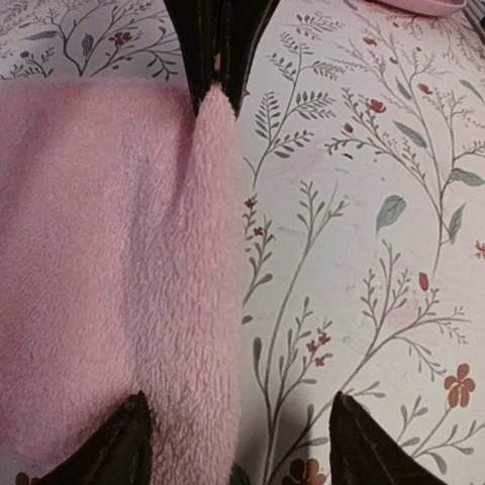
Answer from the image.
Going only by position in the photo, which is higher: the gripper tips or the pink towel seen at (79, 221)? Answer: The pink towel seen at (79, 221).
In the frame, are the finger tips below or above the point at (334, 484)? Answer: Above.
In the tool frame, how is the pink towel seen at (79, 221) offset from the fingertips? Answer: Left 57 mm, up 43 mm and forward 42 mm.
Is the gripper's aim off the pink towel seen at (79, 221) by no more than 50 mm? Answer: No.
